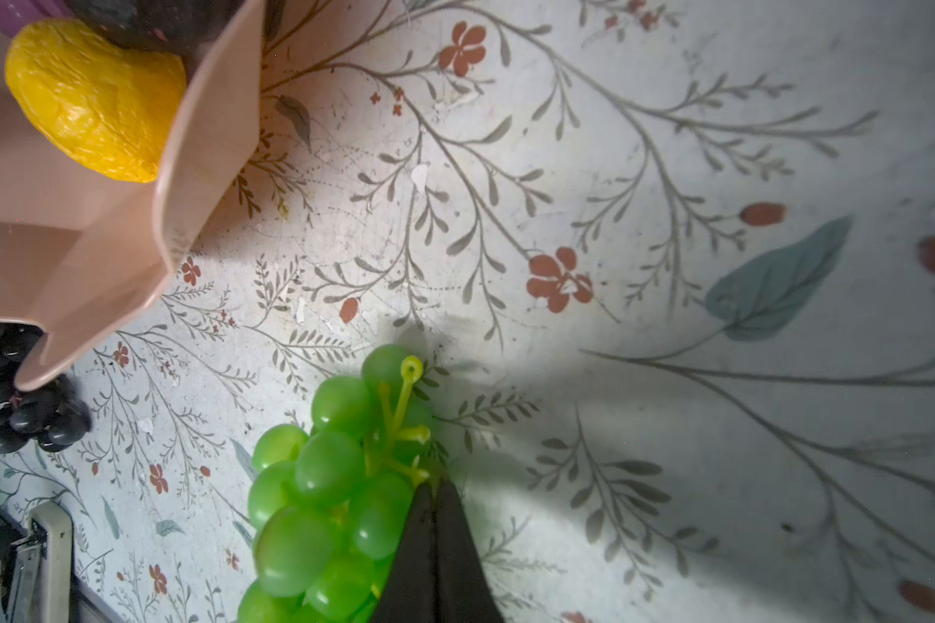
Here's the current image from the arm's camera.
Would lifting the lemon seen at (97, 94) straight up in the picture leave it on the right side of the image?
A: no
B: yes
Answer: A: no
Moving sideways, through which edge could the lemon seen at (97, 94) leave the frame only after the longer trip: left or right?
A: right
B: left
Answer: A: right
